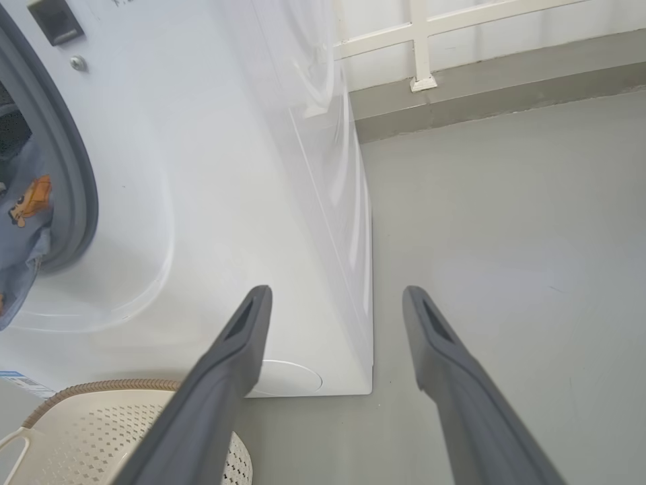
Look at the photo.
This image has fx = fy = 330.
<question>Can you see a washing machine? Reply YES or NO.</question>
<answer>YES.</answer>
